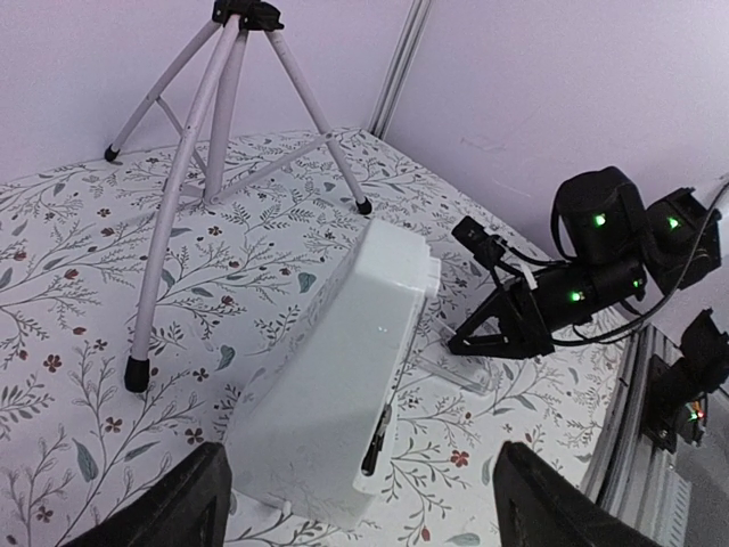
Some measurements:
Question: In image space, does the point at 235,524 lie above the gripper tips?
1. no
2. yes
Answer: 1

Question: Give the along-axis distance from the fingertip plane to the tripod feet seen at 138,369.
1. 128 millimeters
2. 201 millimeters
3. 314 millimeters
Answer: 1

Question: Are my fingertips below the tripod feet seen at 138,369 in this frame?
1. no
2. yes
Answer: 2

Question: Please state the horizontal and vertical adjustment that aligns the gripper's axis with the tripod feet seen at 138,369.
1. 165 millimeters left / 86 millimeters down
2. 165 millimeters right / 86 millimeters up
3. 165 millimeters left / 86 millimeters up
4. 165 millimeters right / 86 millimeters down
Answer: 1

